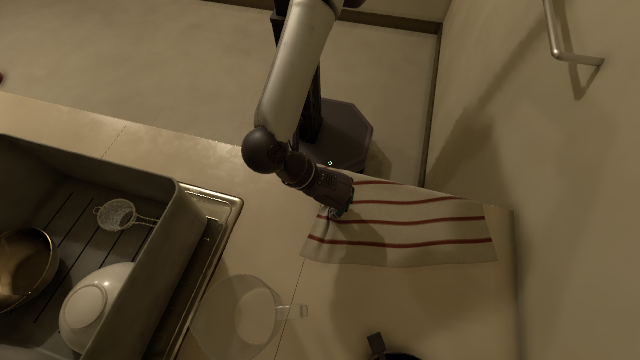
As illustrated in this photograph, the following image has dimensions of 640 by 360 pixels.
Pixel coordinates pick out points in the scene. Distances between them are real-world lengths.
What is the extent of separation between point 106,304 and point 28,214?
0.364 meters

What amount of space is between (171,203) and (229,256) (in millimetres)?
185

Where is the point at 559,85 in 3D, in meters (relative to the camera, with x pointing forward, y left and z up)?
(0.542, -0.500, 0.197)

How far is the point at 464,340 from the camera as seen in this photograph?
0.485 m

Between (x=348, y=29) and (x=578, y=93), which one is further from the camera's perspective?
(x=348, y=29)

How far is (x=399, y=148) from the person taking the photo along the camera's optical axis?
5.516 feet

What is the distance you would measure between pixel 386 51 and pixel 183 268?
2145 mm

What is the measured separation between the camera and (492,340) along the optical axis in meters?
0.483

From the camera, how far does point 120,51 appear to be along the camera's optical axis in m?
2.193

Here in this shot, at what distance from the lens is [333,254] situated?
55.8 cm

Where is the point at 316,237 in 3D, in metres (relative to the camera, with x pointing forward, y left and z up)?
(0.573, 0.008, -0.127)

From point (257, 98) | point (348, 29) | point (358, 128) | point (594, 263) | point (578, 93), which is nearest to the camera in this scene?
point (594, 263)

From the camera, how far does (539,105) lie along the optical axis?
593 millimetres

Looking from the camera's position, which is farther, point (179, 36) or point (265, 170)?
point (179, 36)

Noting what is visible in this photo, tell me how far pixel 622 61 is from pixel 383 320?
0.587m

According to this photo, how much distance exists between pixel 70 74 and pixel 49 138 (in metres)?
1.981

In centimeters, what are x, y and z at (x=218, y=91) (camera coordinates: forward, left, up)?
(195.3, 76.3, 66.6)

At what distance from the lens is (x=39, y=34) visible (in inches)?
91.71

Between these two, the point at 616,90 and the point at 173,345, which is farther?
the point at 173,345

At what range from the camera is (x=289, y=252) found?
56.6 centimetres

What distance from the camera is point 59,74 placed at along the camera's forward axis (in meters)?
2.086

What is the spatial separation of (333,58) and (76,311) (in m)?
2.093

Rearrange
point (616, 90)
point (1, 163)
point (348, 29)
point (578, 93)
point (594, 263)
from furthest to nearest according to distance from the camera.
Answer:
1. point (348, 29)
2. point (1, 163)
3. point (578, 93)
4. point (616, 90)
5. point (594, 263)
